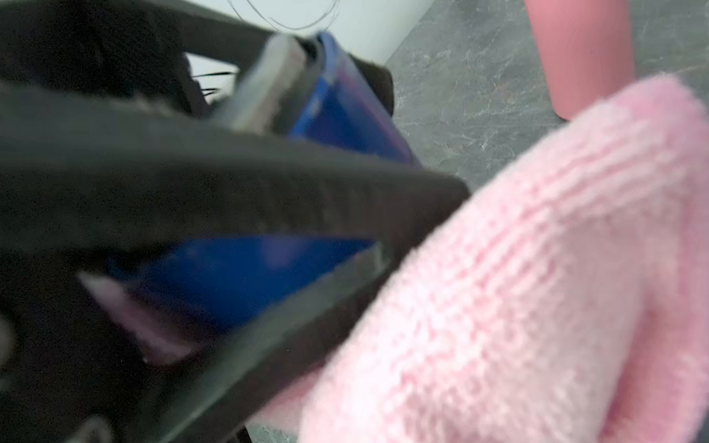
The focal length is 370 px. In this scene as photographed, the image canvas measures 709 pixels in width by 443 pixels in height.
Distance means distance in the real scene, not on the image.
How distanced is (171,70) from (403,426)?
0.342ft

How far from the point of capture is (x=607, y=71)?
267mm

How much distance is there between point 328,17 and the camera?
2.074 feet

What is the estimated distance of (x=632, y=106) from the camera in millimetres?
44

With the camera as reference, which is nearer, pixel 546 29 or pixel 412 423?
pixel 412 423

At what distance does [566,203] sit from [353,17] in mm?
688

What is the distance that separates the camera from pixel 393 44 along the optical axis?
2.285 ft

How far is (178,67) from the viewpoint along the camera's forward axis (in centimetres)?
10.9

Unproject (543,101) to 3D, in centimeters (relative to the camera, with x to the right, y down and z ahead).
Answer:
(18.3, -10.7, 34.6)

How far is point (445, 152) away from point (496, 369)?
37.4 centimetres

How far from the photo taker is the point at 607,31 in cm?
25.0

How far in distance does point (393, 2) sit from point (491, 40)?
280 millimetres

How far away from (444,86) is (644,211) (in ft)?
1.532

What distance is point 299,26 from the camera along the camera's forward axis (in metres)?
0.615

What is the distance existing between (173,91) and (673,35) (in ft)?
1.259

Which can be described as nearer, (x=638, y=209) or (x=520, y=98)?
(x=638, y=209)

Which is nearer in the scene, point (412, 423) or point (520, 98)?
point (412, 423)

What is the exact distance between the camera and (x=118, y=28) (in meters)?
0.103

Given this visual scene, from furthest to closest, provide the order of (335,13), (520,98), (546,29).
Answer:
1. (335,13)
2. (520,98)
3. (546,29)

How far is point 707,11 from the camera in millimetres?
286

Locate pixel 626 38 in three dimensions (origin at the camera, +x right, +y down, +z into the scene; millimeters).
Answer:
(200, -125, 260)

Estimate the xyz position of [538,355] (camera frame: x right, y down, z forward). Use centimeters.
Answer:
(2.2, 1.5, 4.1)

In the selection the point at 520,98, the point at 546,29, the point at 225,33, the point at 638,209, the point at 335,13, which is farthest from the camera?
the point at 335,13
